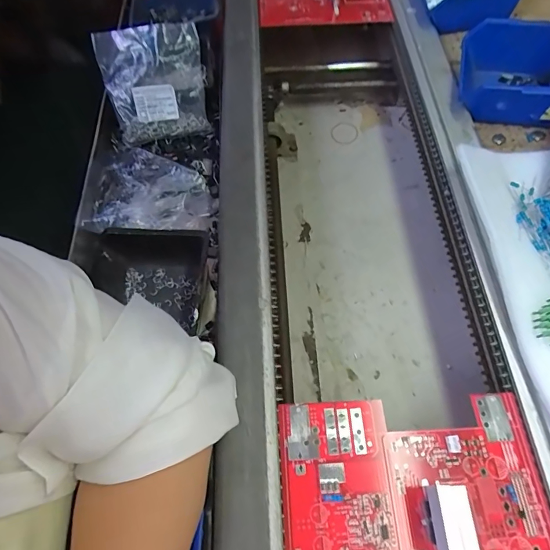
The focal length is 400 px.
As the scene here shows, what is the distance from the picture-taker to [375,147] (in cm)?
62.2

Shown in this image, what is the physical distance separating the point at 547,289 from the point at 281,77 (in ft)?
1.707

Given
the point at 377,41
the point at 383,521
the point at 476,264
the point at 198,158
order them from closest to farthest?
the point at 383,521 < the point at 476,264 < the point at 198,158 < the point at 377,41

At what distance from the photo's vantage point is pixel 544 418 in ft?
1.054

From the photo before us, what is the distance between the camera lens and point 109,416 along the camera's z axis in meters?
0.224

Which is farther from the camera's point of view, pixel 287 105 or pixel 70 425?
pixel 287 105

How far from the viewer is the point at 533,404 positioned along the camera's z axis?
0.329 m

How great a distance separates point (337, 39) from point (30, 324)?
74.9 centimetres

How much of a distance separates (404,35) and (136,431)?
62.2 centimetres

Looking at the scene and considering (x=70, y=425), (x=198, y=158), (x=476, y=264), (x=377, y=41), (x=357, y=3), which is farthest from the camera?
(x=377, y=41)

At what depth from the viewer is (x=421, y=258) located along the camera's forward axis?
1.712 feet

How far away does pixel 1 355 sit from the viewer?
19.1 cm

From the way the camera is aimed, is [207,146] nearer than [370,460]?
No

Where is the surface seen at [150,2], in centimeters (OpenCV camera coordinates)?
(-22.2, -48.6, 71.4)

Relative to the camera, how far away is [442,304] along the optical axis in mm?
497

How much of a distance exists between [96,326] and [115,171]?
0.319 m

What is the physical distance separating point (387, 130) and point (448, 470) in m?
0.505

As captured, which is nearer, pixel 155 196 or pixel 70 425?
pixel 70 425

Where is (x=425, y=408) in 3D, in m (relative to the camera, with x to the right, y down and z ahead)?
(0.163, 0.145, 0.435)

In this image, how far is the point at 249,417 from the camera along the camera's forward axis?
0.323 metres

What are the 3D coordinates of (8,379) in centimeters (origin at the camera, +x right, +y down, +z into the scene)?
(-12.8, 5.0, 19.3)

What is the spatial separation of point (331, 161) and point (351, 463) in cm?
44.8

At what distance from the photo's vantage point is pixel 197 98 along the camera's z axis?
0.519 metres
